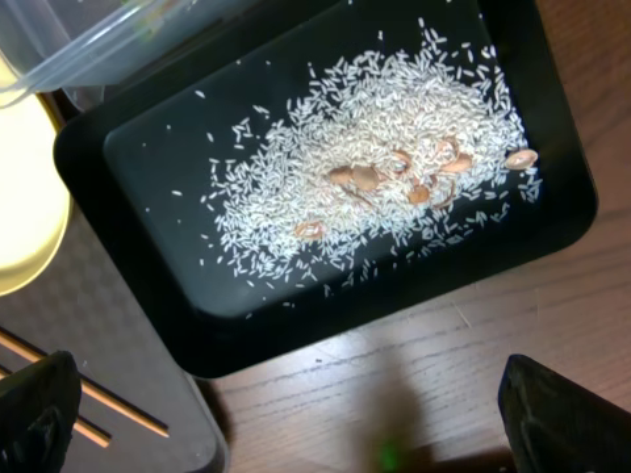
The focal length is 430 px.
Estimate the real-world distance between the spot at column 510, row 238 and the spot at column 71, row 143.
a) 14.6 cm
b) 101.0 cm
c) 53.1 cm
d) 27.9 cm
d)

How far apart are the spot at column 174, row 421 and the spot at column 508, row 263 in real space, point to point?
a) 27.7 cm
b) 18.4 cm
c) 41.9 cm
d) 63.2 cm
a)

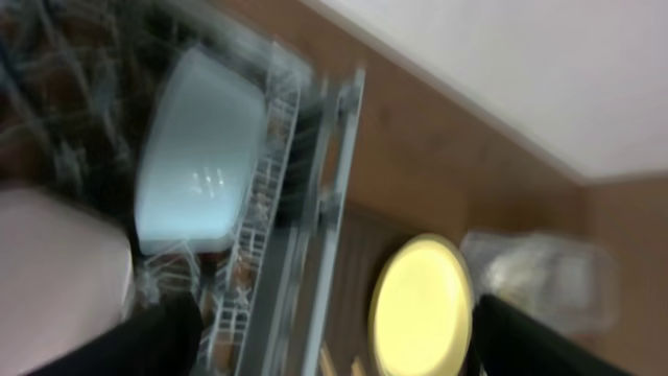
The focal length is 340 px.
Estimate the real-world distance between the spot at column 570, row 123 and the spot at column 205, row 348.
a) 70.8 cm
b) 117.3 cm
a)

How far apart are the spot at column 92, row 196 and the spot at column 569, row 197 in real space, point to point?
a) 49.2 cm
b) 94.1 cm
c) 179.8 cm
b)

